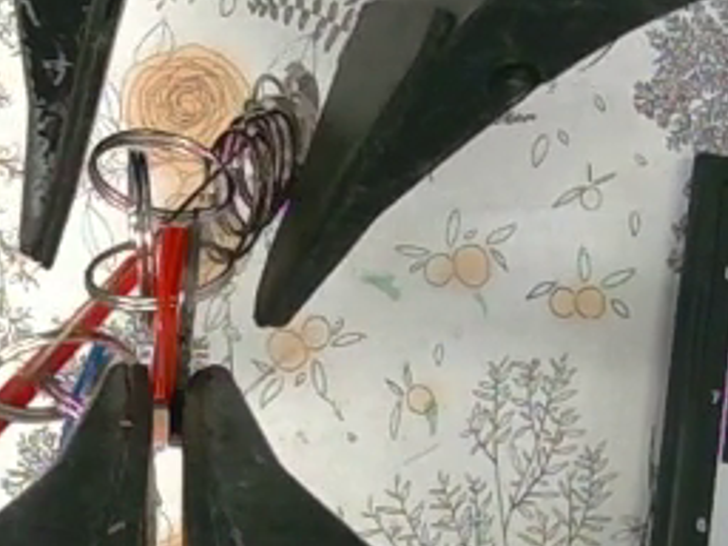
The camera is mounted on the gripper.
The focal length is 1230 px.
The spot at pixel (x=163, y=69) lies at roughly 376 mm from the camera.
The camera is separated from the spot at pixel (x=12, y=336) by 363 mm.
When the spot at pixel (x=641, y=211) and the spot at pixel (x=408, y=137) are compared by camera distance, the farther is the spot at pixel (x=641, y=211).
Measured in 3D, the distance from the spot at pixel (x=396, y=442) to the spot at pixel (x=234, y=371) is 52 mm.
The spot at pixel (x=396, y=442) is at a depth of 373 mm.
